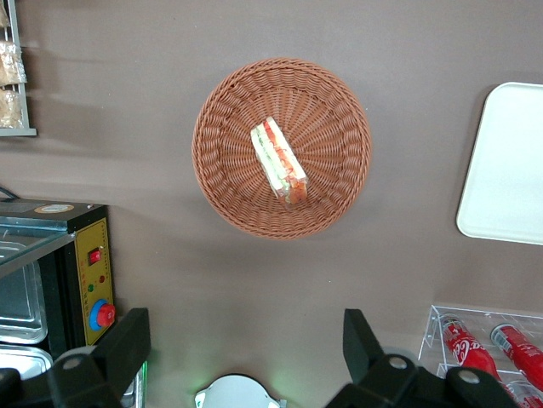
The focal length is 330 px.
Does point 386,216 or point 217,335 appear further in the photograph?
point 217,335

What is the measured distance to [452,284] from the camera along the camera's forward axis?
2.047 ft

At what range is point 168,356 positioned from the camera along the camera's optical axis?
717 millimetres

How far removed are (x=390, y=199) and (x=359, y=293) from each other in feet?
0.637

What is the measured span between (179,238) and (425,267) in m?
0.478

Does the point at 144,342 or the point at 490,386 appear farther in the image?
the point at 144,342

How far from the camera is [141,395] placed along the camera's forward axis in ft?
2.198

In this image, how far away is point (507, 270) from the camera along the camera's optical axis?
60.8cm

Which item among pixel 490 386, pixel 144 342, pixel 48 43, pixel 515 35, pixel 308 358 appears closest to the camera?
pixel 490 386

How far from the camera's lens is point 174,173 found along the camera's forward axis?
61.9cm

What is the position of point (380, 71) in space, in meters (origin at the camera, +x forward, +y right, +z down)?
(0.548, 0.180, -0.221)

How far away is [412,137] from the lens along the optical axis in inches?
22.36

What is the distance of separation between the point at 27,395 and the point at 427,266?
64.2cm

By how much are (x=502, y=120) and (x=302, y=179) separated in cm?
36.4

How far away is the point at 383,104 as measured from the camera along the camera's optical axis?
56.0 cm

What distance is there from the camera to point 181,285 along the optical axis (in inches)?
26.50

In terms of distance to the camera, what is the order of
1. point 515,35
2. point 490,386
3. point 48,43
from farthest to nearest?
1. point 48,43
2. point 515,35
3. point 490,386

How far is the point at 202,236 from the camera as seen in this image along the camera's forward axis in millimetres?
644

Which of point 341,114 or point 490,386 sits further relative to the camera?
point 341,114

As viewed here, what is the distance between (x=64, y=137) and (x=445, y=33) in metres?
0.691

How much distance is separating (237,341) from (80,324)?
0.300 meters

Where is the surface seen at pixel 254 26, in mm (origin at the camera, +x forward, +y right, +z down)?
(549, -28, -293)

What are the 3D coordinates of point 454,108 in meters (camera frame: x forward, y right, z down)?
(0.551, 0.307, -0.160)
